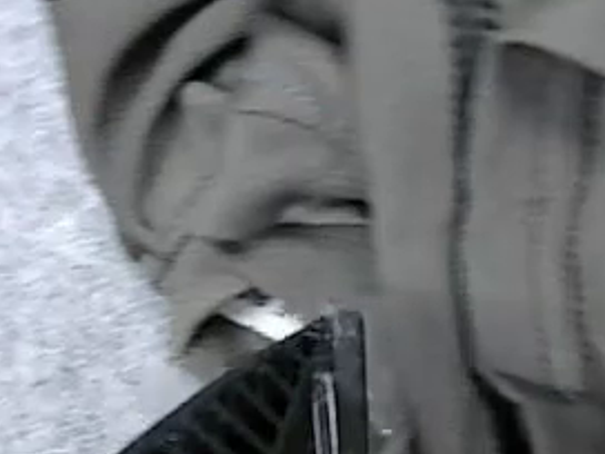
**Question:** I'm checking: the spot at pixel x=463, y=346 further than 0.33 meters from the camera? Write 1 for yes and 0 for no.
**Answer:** 0

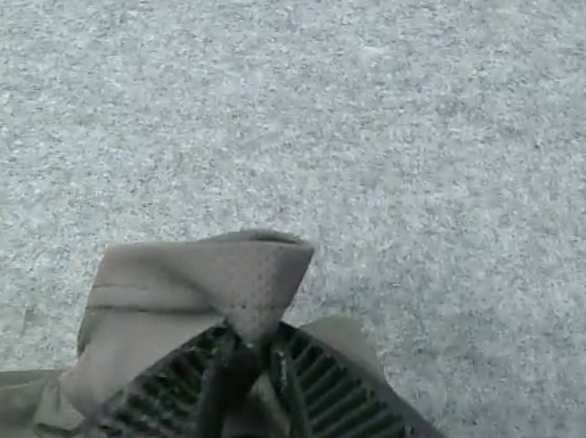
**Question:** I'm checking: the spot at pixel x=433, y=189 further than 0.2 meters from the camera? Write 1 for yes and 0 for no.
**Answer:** 1

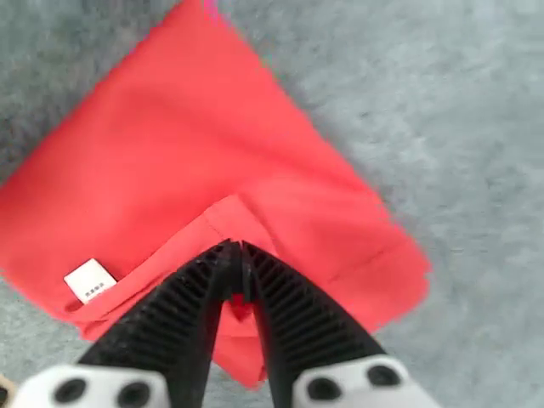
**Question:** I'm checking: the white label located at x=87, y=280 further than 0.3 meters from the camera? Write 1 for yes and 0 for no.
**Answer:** 0

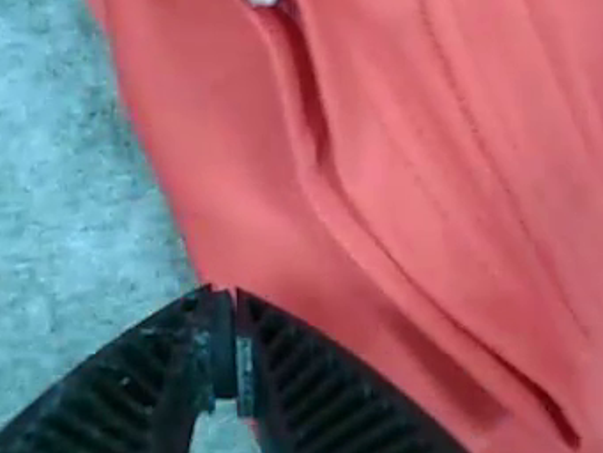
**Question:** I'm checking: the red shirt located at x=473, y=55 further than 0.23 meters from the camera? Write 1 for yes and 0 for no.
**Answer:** 0

